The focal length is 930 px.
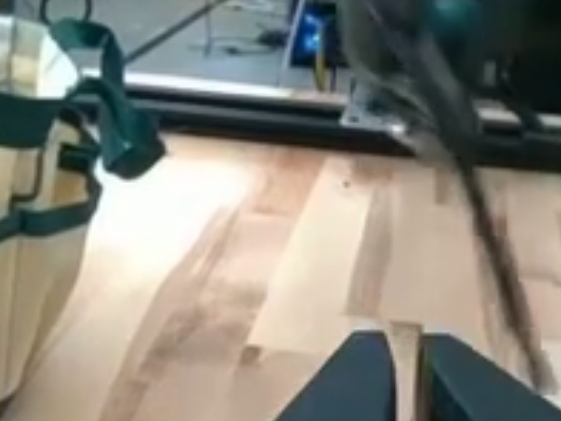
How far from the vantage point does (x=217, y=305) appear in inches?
20.02

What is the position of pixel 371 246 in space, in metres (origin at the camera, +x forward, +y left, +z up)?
(0.594, -0.059, -0.023)

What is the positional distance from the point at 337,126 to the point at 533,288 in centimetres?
27.0

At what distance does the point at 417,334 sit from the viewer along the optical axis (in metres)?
0.491

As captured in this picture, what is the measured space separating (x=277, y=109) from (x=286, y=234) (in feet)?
0.771

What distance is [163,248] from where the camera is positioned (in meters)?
0.572

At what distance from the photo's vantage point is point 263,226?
613mm

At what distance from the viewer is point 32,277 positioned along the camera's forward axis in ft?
1.203

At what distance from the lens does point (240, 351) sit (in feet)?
1.527

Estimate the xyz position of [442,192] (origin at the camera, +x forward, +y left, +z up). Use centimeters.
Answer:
(69.1, -12.3, 1.4)

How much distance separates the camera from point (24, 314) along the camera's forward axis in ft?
1.231

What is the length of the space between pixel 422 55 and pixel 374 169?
17.38 inches

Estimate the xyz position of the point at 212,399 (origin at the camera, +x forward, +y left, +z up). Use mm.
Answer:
(427, 31, -87)

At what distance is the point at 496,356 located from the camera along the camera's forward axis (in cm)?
47.4

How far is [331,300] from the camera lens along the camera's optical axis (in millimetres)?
523

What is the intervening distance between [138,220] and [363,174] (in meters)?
0.195
